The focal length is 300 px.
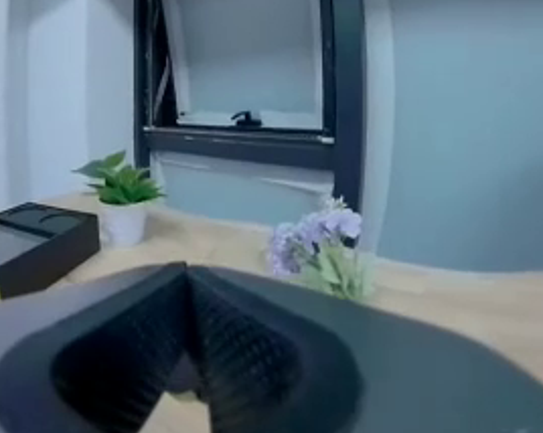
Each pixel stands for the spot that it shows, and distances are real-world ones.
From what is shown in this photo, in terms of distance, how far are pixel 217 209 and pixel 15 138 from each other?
119.8cm

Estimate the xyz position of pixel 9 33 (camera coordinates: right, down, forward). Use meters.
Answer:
(-1.351, -0.876, 1.006)

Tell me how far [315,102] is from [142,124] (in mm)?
756

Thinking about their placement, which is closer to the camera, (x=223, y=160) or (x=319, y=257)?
(x=319, y=257)

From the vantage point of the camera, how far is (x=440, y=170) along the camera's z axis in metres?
0.903

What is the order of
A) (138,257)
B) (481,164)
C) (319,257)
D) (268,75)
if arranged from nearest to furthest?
(319,257), (138,257), (481,164), (268,75)

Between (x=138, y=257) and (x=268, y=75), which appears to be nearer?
(x=138, y=257)

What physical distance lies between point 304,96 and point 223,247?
0.762m

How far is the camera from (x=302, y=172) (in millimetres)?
1038

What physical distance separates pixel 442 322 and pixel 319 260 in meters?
0.200

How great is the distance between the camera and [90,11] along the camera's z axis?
0.860 metres

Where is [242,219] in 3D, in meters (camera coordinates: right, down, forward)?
(-0.114, 0.014, 1.225)

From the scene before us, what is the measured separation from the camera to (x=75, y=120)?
103.7cm

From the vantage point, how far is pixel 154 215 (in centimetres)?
80.8

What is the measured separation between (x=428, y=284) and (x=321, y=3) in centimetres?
78.9

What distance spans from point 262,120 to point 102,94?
67.9 cm

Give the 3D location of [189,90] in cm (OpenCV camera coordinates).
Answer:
(-37.2, -57.8, 129.4)

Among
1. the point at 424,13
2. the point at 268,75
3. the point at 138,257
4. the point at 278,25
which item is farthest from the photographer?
the point at 268,75

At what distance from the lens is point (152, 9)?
3.470 feet

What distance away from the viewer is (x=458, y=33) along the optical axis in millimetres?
730

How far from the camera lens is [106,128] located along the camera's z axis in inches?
43.56

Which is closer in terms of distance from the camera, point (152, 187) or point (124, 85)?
point (152, 187)

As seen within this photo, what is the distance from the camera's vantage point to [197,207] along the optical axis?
51.72 inches
